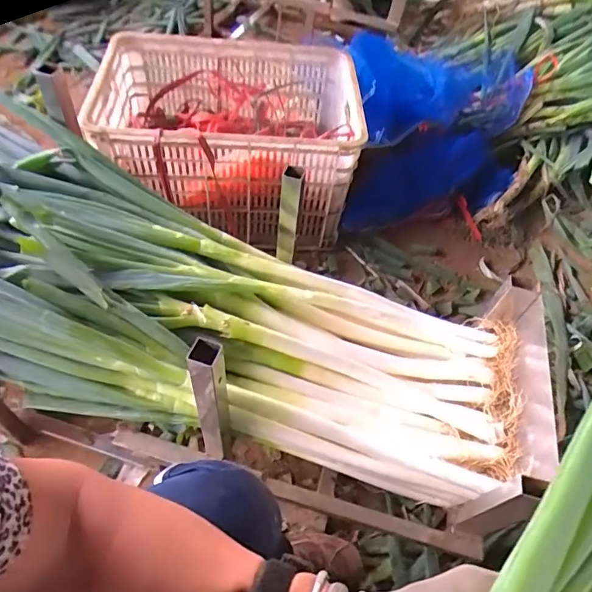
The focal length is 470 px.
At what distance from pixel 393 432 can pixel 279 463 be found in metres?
0.29

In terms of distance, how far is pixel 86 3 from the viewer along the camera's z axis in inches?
61.79

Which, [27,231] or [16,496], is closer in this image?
[16,496]

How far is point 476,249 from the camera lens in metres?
1.16

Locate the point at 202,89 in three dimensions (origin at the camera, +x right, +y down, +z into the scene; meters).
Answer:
(-0.208, -0.460, 1.043)

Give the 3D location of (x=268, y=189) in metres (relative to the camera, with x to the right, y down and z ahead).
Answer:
(-0.054, -0.209, 0.914)

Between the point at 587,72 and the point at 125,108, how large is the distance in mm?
1228

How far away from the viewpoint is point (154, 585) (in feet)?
0.89

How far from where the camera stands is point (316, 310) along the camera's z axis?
0.63m

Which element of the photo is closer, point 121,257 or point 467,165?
point 121,257

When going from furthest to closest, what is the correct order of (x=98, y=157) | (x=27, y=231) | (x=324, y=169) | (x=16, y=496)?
1. (x=324, y=169)
2. (x=98, y=157)
3. (x=27, y=231)
4. (x=16, y=496)

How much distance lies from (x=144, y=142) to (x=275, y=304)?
0.42 m

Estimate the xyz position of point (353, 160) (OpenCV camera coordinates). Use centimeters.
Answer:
(10.8, -25.5, 88.1)

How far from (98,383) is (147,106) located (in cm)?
75.9

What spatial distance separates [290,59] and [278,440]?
30.96 inches

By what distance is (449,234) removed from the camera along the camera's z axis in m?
1.21

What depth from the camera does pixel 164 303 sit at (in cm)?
55.7

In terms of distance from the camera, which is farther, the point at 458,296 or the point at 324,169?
the point at 458,296

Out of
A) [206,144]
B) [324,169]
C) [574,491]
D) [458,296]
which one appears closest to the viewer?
[574,491]

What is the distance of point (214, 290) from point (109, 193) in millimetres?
201

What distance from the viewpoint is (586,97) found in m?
1.30

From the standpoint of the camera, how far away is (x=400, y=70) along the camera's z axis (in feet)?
3.52

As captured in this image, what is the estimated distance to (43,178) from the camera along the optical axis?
614mm
